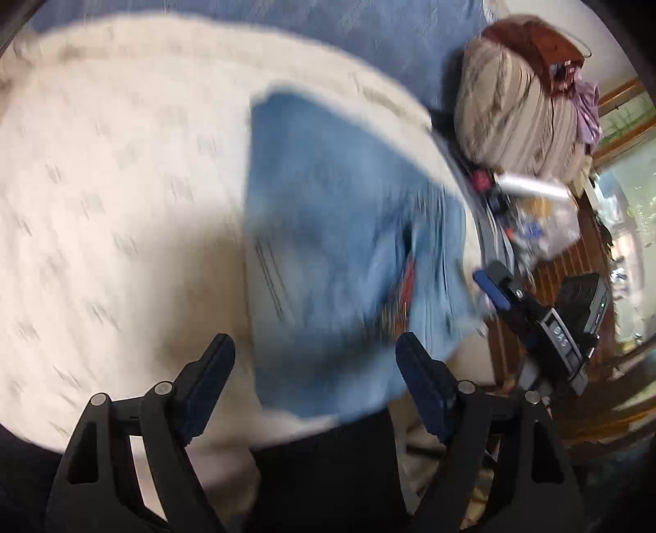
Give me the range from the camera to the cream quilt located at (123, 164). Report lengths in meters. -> 0.139
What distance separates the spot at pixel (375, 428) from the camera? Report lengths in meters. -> 0.217
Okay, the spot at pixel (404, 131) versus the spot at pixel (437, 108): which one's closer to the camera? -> spot at pixel (404, 131)
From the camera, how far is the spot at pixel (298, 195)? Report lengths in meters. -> 0.171
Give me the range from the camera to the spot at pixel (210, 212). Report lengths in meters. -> 0.171
